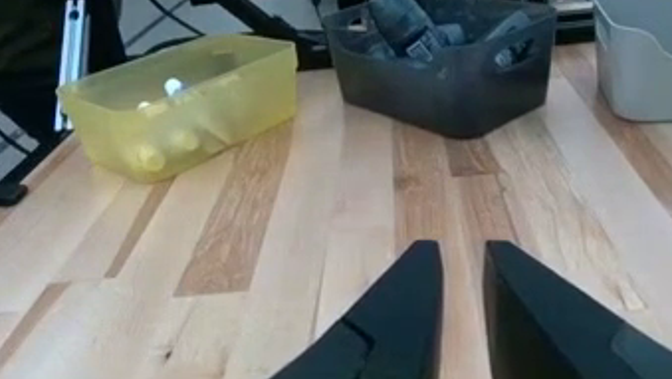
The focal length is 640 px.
> Would you say point [617, 326] or point [46, 74] is farther from the camera?
a) point [617, 326]
b) point [46, 74]
b
> Is the distance from the camera to point [252, 247] smaller than the distance from the camera to point [28, 42]?
a) Yes
b) No
a
> Which has the larger depth value, point [462, 215] or point [349, 38]?
a) point [349, 38]
b) point [462, 215]
a
> I'd like the distance from the camera to point [565, 189].
a) 13 cm
b) 81 cm
c) 44 cm
d) 24 cm
c
> what is distance between point [46, 74] and point [462, 215]
a) 121 cm
b) 60 cm
b
